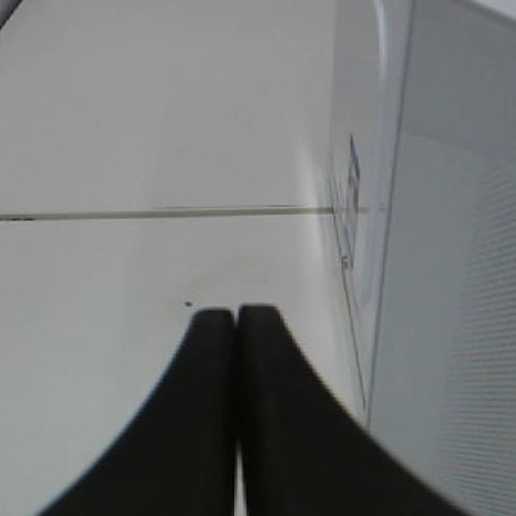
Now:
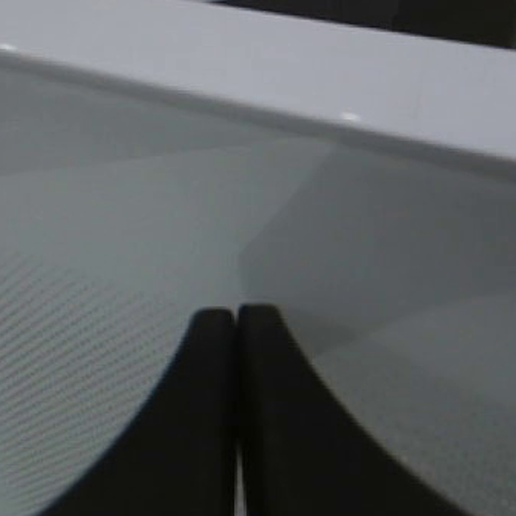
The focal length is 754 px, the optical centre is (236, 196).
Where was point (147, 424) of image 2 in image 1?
on the gripper
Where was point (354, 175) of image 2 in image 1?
out of view
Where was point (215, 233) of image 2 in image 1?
out of view
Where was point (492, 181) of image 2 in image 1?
out of view
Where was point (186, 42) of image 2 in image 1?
out of view
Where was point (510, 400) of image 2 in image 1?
out of view
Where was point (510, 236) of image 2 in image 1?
out of view
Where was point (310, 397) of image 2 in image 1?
on the gripper
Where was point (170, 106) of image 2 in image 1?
out of view
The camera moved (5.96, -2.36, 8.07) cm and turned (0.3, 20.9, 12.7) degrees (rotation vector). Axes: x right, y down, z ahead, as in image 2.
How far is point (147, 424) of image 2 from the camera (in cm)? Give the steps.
In image 1: it moves with the camera, so can't triangulate
Depth by eye ≈ 8.4 cm
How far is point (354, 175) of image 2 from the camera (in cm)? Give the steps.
In image 1: out of view, so can't triangulate
Depth by eye ≈ 10.4 cm
